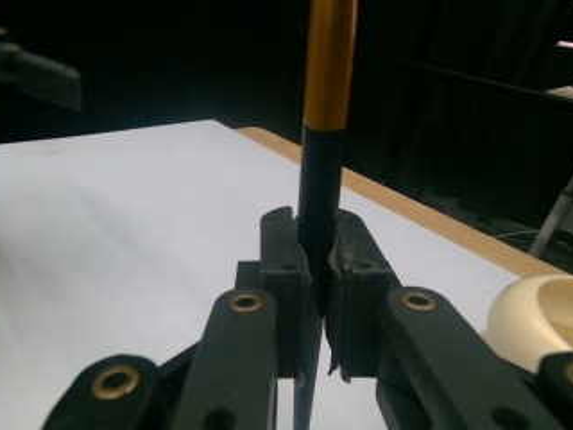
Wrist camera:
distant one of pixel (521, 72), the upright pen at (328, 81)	pixel (521, 72)
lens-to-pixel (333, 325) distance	0.084 m
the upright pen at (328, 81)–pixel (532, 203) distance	2.127 m
